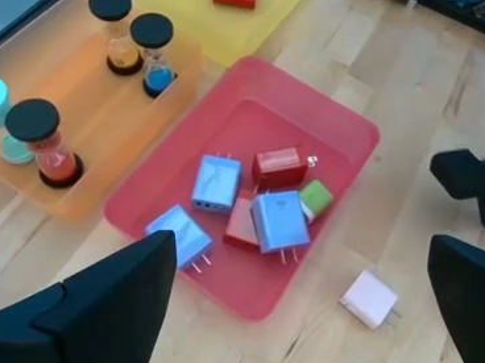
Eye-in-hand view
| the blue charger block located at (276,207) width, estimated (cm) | 5 |
